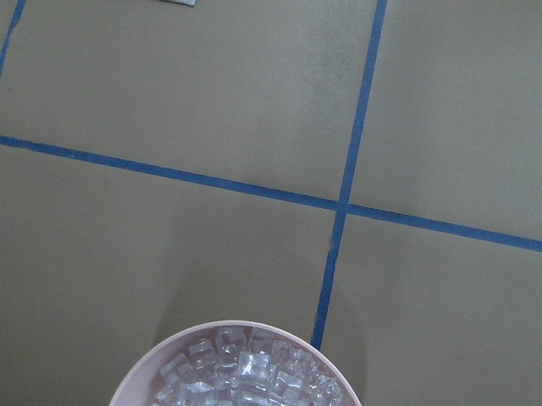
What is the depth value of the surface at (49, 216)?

I'd estimate 41.1 centimeters.

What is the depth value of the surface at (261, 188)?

I'd estimate 40.0 centimeters.

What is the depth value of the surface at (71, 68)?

I'd estimate 43.2 centimeters.

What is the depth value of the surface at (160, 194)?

I'd estimate 40.6 centimeters.

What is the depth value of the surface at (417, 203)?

I'd estimate 38.8 centimeters.

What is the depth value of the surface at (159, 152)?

I'd estimate 41.3 centimeters.

